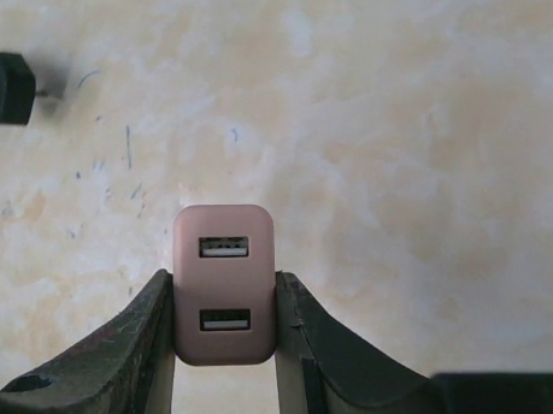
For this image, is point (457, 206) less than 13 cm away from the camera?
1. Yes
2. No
2.
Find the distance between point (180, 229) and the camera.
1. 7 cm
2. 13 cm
2.
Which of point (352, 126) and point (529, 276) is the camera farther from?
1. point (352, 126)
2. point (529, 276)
1.
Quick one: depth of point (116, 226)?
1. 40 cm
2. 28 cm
2.
